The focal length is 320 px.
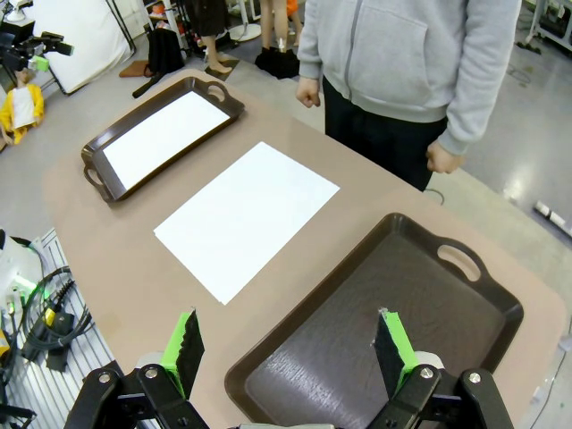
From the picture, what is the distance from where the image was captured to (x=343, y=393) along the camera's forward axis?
0.398 metres

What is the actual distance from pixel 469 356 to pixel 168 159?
0.671 meters

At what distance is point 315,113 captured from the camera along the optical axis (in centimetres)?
210.1

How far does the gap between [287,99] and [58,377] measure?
2162 mm

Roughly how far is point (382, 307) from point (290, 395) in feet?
0.610

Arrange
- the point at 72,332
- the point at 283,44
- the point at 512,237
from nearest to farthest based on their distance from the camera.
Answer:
1. the point at 72,332
2. the point at 512,237
3. the point at 283,44

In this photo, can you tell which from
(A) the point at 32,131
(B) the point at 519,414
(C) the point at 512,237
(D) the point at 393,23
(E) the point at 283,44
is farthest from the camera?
(A) the point at 32,131

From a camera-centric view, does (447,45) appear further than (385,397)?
Yes

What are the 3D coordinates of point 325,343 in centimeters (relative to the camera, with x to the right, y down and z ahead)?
(5.3, 17.1, 44.0)

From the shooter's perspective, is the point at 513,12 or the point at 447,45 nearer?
the point at 513,12

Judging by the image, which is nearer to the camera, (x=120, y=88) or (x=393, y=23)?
(x=393, y=23)

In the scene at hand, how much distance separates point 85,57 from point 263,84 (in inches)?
88.72

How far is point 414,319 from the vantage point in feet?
1.454

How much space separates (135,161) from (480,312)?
773 mm

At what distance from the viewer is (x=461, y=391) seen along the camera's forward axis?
82 mm

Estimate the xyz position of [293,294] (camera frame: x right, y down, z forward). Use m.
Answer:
(0.007, 0.109, 0.494)

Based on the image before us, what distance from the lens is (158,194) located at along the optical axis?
0.641 metres

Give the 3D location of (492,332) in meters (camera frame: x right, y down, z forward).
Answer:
(0.313, 0.166, 0.411)

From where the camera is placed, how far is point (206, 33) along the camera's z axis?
81.59 inches

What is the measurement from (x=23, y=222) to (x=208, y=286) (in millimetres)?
2429

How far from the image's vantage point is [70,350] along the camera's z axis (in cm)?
60.7

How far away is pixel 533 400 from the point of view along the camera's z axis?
13.50 inches

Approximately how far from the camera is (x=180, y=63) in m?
2.722
